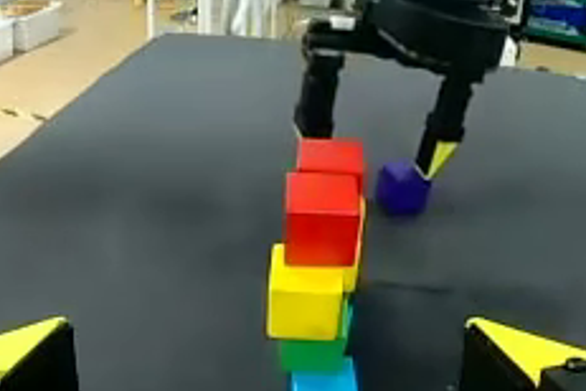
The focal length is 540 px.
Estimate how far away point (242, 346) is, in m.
0.289
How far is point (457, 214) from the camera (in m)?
0.413
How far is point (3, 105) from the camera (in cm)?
243.8
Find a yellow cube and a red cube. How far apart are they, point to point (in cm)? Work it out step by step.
Yellow cube: pixel (303, 295), depth ~ 21.1 cm
Red cube: pixel (318, 201), depth ~ 21.6 cm
Gap across the image ~ 3.9 cm
Depth gap = 21.6 - 21.1 = 0.5 cm
Straight-line distance = sqrt(gap across the image**2 + depth gap**2) = sqrt(3.9**2 + 0.5**2) = 3.9 cm
